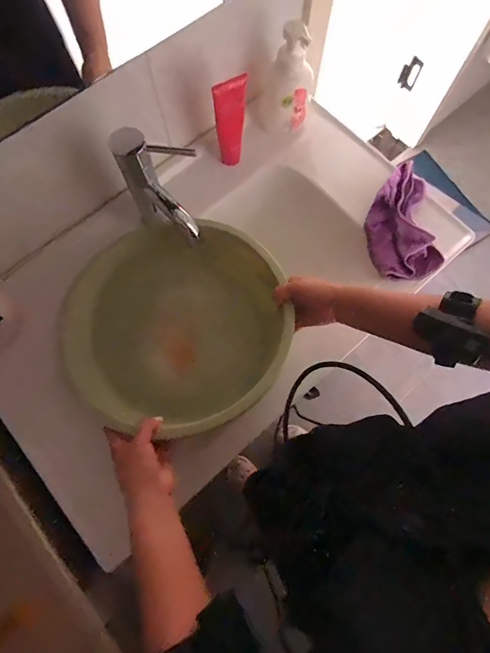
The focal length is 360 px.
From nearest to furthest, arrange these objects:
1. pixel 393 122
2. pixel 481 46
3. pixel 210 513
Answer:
pixel 210 513
pixel 481 46
pixel 393 122

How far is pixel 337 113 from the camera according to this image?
1.61m

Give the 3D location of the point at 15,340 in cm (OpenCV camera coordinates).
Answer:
(-34.5, 2.1, 53.6)

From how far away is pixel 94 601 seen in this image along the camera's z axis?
1.574 feet

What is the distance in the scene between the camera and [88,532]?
503 mm

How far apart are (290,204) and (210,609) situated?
672 mm

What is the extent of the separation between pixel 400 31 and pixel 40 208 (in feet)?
4.93

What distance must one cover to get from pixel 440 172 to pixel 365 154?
3.897 ft

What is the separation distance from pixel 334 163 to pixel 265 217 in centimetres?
18.3

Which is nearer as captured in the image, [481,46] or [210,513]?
[210,513]

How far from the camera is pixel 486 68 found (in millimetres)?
1296

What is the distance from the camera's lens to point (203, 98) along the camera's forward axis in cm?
62.5

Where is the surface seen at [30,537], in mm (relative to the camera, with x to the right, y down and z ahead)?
(-292, 287, 484)

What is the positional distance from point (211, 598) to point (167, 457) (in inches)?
5.94

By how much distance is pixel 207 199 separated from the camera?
0.79 meters

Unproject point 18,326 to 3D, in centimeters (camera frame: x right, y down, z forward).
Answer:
(-34.3, 0.0, 53.9)

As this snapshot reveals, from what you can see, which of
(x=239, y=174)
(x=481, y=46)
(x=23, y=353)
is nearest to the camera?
(x=23, y=353)

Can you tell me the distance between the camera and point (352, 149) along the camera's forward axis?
662 mm

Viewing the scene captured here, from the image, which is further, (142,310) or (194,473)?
(142,310)

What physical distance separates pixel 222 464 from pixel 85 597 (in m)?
0.26

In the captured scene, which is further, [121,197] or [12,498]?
[121,197]

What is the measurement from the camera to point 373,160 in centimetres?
65.5

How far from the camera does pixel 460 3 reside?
1.15 meters
